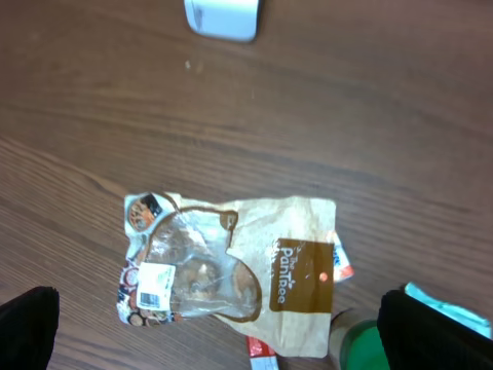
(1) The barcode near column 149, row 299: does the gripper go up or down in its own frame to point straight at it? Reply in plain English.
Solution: You'd move down.
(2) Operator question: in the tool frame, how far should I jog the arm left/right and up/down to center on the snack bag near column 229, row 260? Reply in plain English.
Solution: Move the gripper 0.007m right and 0.146m down.
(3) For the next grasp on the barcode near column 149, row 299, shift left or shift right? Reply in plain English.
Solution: That's left.
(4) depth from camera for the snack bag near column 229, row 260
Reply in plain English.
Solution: Looks like 0.347m.
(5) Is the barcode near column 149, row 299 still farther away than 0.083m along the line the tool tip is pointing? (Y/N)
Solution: Y
